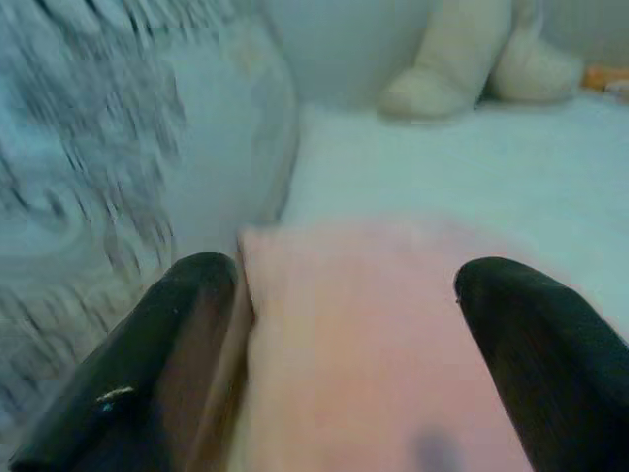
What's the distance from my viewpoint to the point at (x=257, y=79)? 0.632 m
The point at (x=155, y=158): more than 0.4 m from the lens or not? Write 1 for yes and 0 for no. 0
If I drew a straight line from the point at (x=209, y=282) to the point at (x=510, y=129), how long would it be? 0.894 m
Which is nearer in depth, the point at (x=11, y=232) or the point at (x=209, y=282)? the point at (x=209, y=282)
